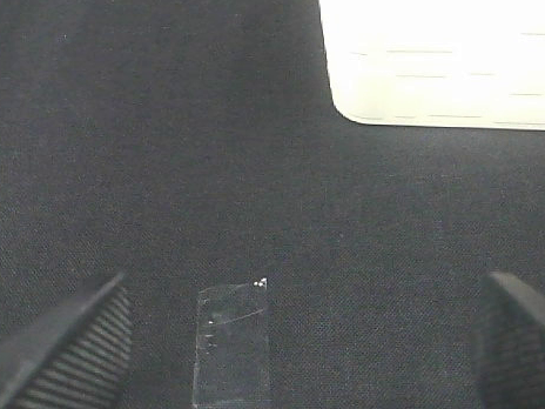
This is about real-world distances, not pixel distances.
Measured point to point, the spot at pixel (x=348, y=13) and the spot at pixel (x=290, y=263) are 0.167 m apart.
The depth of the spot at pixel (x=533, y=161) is 0.422 m.
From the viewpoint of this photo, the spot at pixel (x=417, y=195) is 0.415 m away.
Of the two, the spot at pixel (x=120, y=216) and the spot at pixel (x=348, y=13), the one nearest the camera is the spot at pixel (x=348, y=13).
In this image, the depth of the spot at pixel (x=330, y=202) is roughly 0.417 m.
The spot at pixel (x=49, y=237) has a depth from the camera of 0.422 m.
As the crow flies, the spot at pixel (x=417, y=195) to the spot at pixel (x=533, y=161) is 0.092 m.
